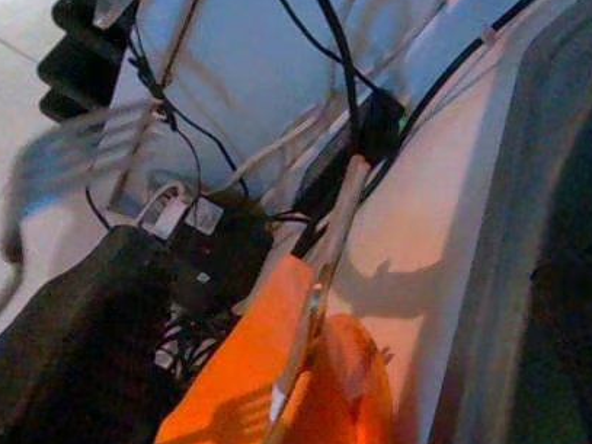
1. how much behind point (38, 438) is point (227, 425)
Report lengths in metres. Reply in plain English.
Depth difference is 0.298 meters.
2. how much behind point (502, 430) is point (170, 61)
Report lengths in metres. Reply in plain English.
Depth difference is 0.340 meters.
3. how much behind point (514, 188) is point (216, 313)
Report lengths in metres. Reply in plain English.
Depth difference is 0.386 meters.
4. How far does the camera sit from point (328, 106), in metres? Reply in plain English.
About 0.514 meters.
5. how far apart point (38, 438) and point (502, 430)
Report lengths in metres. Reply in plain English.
Around 0.181 meters.
